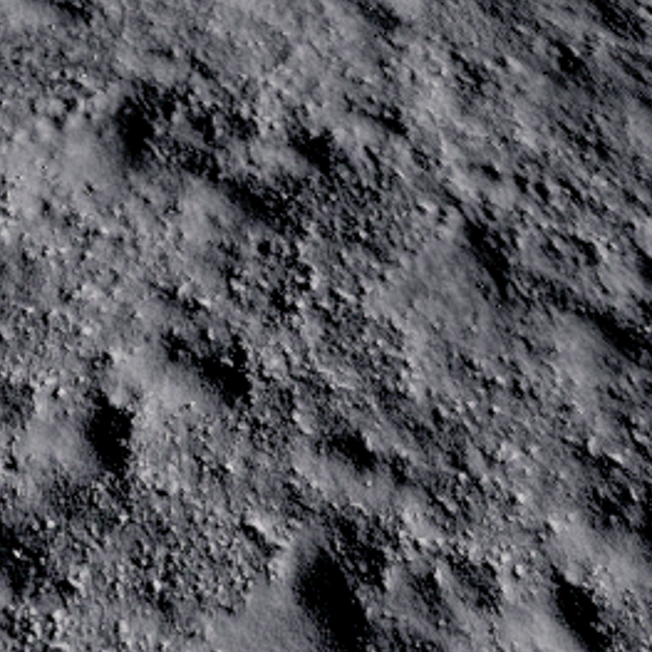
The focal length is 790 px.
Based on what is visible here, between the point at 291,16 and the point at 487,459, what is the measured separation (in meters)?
7.01

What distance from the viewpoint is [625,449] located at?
22.8 feet

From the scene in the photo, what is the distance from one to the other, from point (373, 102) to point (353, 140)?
0.79 metres

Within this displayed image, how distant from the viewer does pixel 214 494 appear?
662 cm

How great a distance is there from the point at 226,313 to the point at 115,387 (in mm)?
1225

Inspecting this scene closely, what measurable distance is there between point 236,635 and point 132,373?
100 inches

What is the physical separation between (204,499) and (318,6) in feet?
24.6

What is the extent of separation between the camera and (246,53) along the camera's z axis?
34.6ft

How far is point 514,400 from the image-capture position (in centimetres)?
728

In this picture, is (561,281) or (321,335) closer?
(321,335)

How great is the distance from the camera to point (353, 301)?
7.98m

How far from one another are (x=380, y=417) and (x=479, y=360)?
1193 millimetres

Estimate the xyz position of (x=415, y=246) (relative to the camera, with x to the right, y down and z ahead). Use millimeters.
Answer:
(1003, -812, 8500)

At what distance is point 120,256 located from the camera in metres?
8.18

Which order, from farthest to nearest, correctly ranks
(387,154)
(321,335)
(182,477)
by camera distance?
1. (387,154)
2. (321,335)
3. (182,477)

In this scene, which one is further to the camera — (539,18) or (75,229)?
(539,18)

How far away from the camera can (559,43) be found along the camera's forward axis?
11.2 meters

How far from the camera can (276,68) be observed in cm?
1039

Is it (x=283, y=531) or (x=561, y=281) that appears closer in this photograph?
(x=283, y=531)

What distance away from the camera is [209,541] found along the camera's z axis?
6.37m

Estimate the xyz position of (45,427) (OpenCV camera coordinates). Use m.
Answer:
(-2.22, 0.88, 6.98)

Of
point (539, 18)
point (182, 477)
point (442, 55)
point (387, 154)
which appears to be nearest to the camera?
point (182, 477)

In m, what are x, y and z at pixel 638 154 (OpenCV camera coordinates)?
(3.99, -2.15, 9.73)
